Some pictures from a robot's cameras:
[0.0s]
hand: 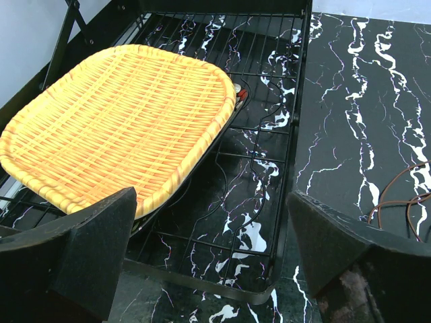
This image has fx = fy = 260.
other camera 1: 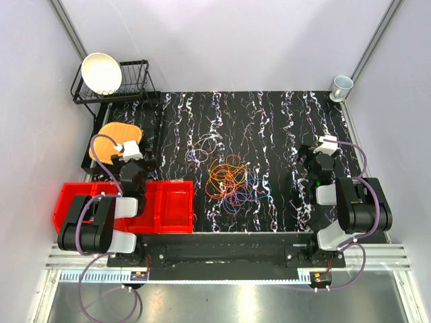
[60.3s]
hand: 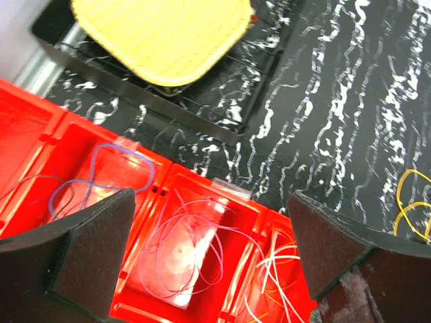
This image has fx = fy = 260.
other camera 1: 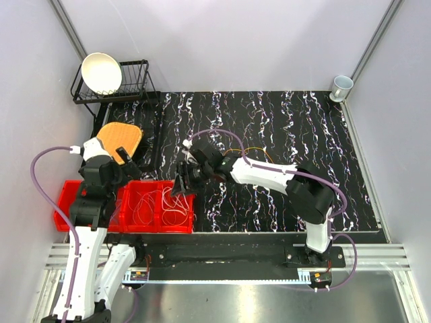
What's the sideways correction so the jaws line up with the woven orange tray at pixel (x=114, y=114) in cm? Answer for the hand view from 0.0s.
left by 10.5 centimeters

